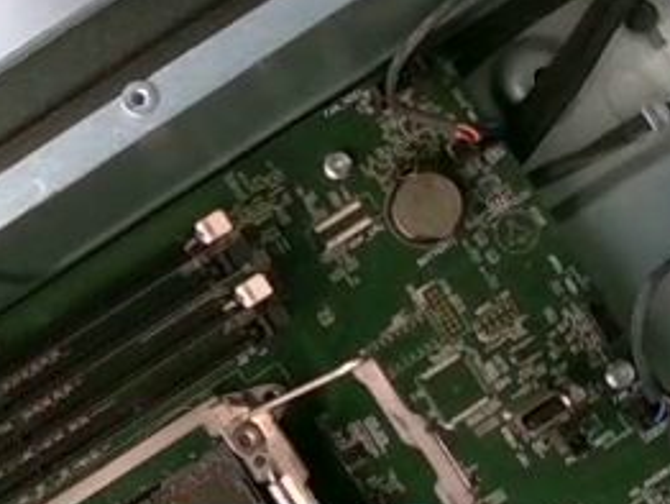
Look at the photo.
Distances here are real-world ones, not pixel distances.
* **line length the spot at pixel <530, 34> to the spot at pixel <620, 454>:** 12.8 centimeters.
* **the spot at pixel <574, 489> to the spot at pixel <384, 413> straight line:** 5.9 centimeters.
* **lens-to-spot at pixel <249, 141> distance:** 28.9 centimeters.
* **distance camera to the spot at pixel <141, 448>:** 28.5 centimeters.
* **the spot at pixel <264, 147> / the spot at pixel <249, 141> distance:** 0.6 centimeters.
* **the spot at pixel <620, 454> depth:** 29.8 centimeters.
* **the spot at pixel <574, 489> distance from viewpoint:** 29.7 centimeters.
